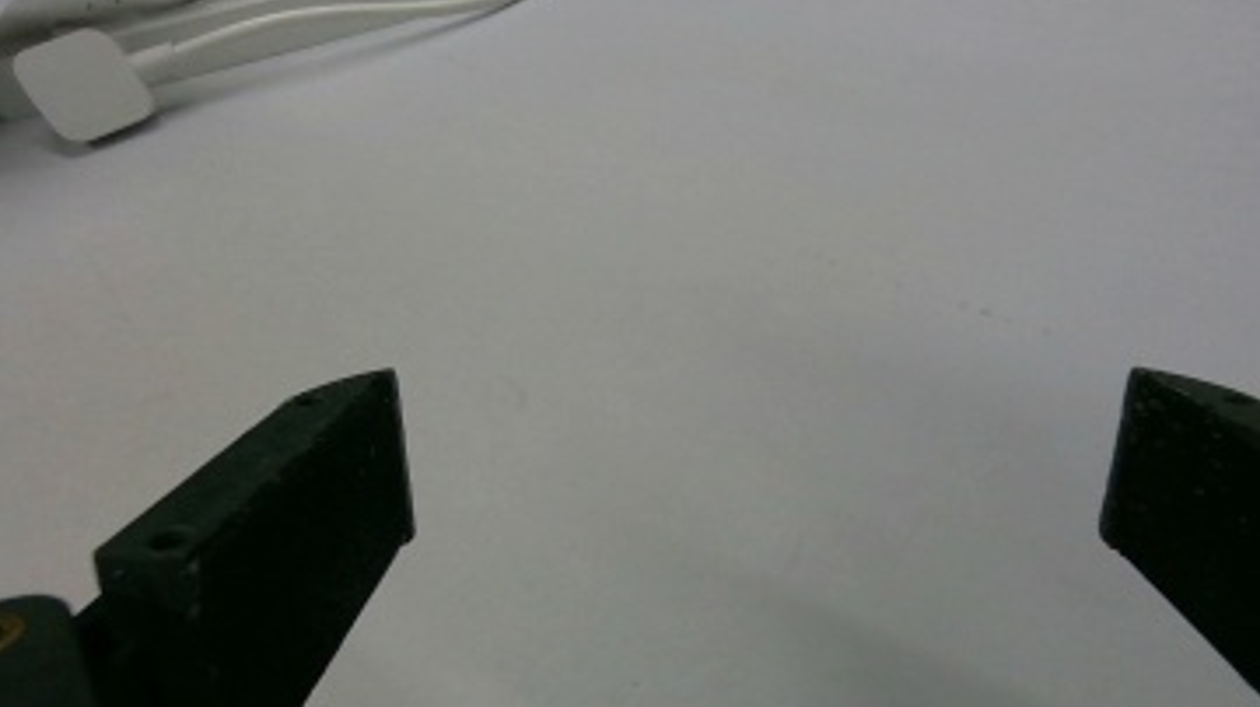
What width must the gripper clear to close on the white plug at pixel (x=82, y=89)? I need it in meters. 0.037
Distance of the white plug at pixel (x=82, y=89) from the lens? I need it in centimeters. 29.8
